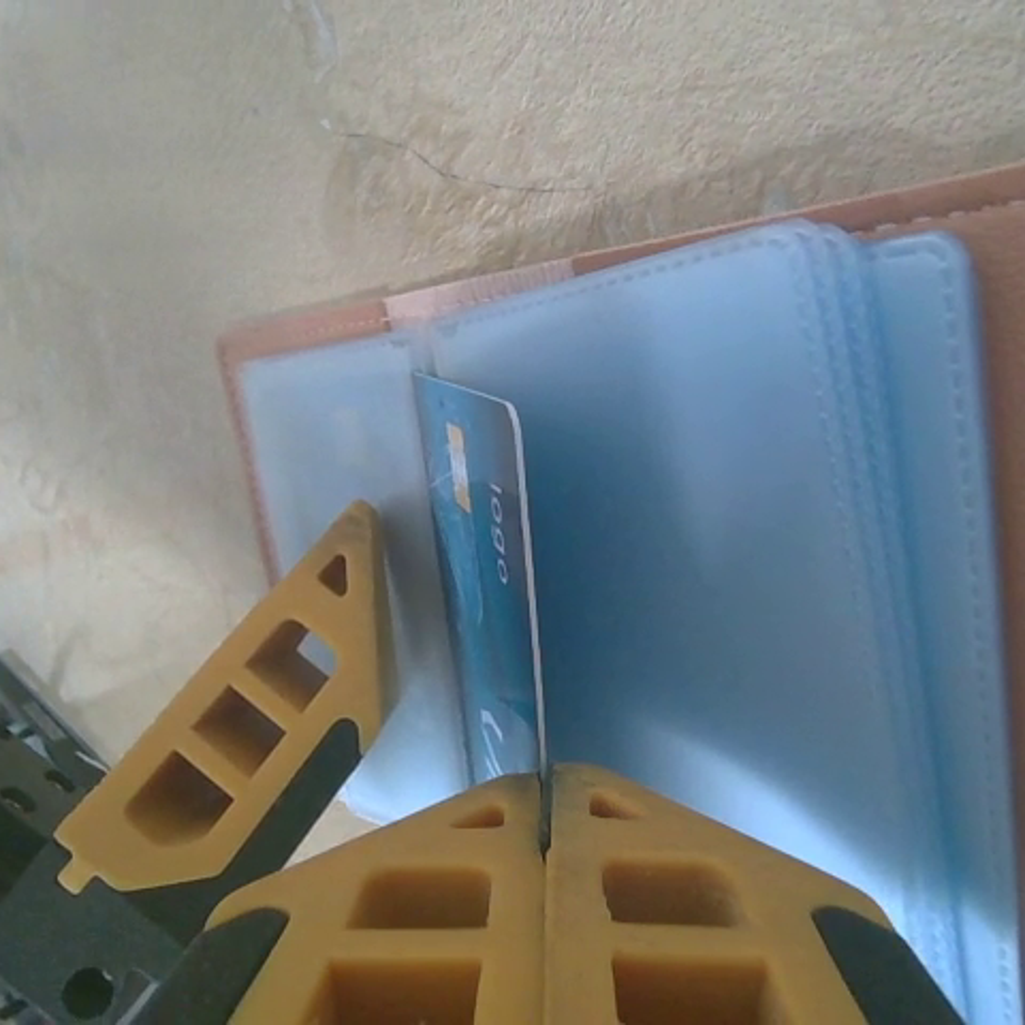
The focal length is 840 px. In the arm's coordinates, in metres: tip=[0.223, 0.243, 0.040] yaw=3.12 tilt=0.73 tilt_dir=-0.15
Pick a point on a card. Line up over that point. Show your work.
Card: at (487, 566)
Going straight down, the gripper lands at: (660, 725)
Offset right in the picture ≈ -0.022 m
Offset up in the picture ≈ 0.020 m
Picture right, in the arm's axes = (cos(yaw), sin(yaw)) = (cos(3.12), sin(3.12)) = (-1.000, 0.022)
Picture up, in the arm's axes = (-sin(yaw), cos(yaw)) = (-0.022, -1.000)
Move = offset right × picture right + offset up × picture up = -0.022 × (-1.000, 0.022) + 0.020 × (-0.022, -1.000) = (0.022, -0.020) m
Target = tip + move = (0.223, 0.243) + (0.022, -0.020) = (0.245, 0.223) m
Distance to move = √(0.022² + (-0.020)²) = 0.030 m
Already lined up (within 0.02 m)? 0.030 ≥ 0.02, so no
